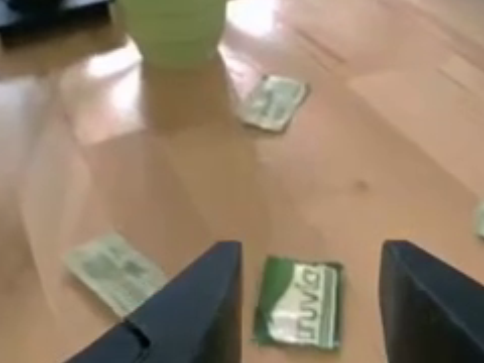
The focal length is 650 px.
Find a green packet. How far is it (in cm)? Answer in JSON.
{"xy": [299, 301], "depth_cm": 31.7}
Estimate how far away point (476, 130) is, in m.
0.419
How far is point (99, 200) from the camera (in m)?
0.387
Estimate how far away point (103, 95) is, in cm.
47.8
